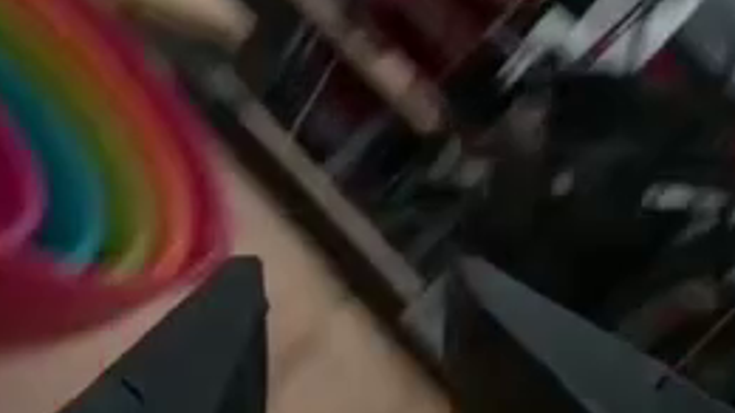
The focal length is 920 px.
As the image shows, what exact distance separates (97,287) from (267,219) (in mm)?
495

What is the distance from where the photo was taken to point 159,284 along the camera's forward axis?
286mm

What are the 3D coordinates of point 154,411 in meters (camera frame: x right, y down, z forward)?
(-0.016, 0.015, 0.069)

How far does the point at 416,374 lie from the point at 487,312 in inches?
26.47

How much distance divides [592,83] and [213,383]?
557 mm

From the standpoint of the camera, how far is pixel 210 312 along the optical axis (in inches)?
3.50

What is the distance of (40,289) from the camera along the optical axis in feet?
0.80

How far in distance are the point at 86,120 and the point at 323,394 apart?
0.873 feet

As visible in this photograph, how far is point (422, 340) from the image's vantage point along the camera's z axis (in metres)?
0.77

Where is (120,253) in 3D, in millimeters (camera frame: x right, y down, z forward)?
(-95, 18, 345)

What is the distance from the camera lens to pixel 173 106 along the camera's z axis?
0.40m

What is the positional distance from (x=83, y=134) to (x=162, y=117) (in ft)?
0.12

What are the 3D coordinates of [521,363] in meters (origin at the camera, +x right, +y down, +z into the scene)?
(0.013, 0.014, 0.084)

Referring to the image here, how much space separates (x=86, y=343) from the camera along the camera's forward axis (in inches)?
16.53

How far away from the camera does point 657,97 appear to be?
0.64 m

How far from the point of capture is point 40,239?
0.34 metres

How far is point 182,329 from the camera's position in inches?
3.32

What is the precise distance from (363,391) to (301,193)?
0.23 metres
